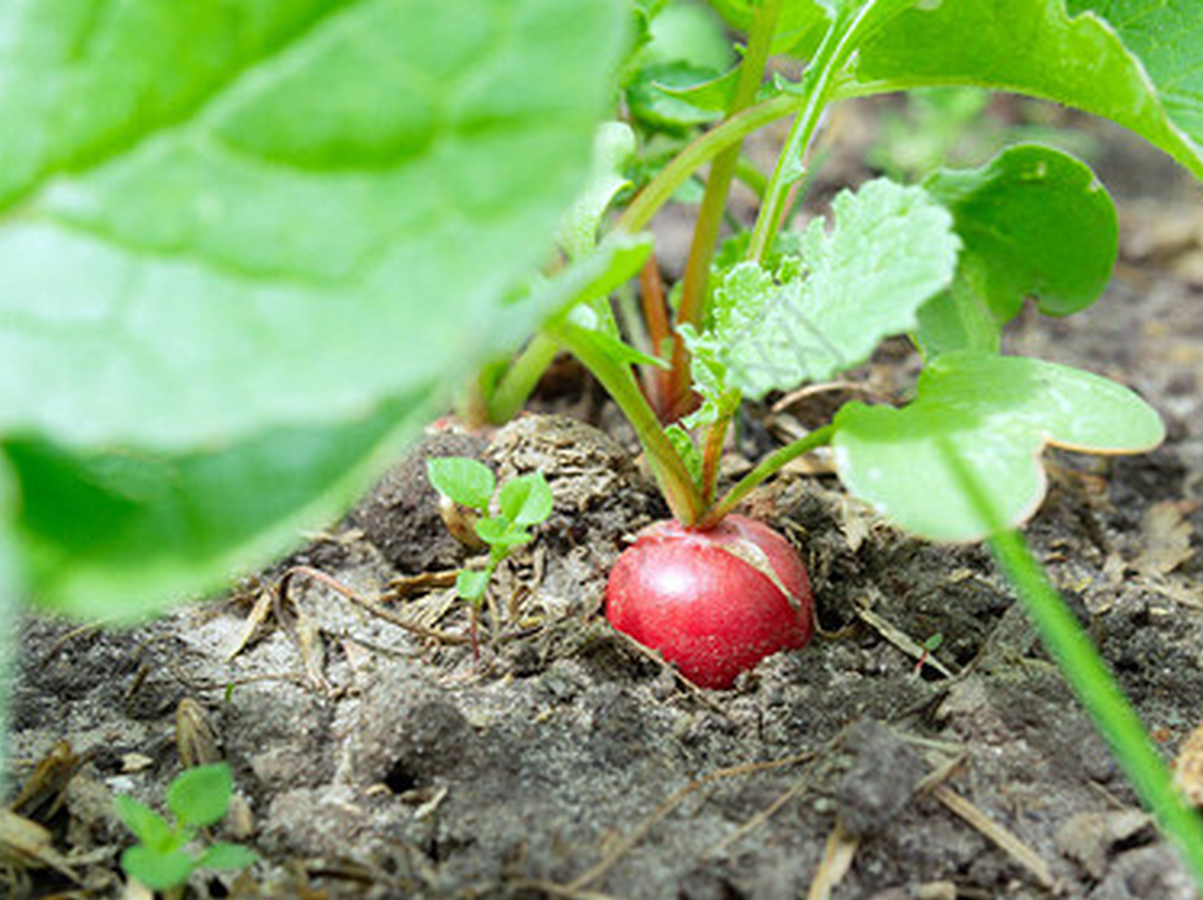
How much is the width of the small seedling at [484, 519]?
about 14 mm
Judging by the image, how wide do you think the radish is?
about 28 mm
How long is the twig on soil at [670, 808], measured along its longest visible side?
about 35 mm
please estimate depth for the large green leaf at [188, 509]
about 213 mm
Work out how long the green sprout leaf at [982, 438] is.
about 38 mm
